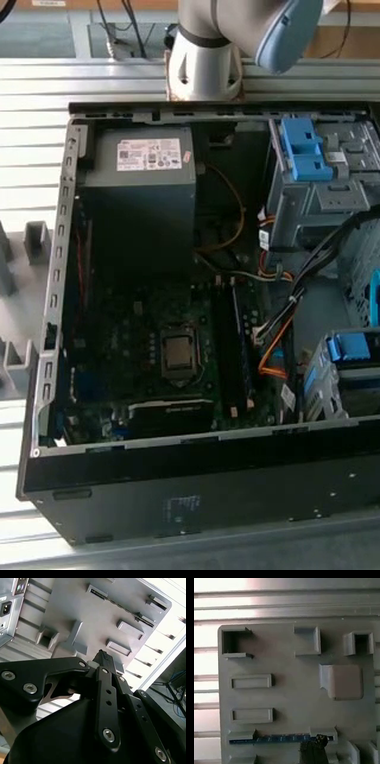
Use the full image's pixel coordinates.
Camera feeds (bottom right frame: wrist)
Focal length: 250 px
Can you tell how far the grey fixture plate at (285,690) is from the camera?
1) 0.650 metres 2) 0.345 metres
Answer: 2
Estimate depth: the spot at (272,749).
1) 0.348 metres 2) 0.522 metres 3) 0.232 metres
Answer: 1
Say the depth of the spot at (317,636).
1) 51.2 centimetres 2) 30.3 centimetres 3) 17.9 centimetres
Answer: 2
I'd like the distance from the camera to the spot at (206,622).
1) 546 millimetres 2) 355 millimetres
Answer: 2
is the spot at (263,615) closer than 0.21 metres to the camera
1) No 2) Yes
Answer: 1
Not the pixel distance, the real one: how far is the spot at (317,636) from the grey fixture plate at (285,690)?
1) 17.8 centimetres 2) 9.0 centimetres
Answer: 2
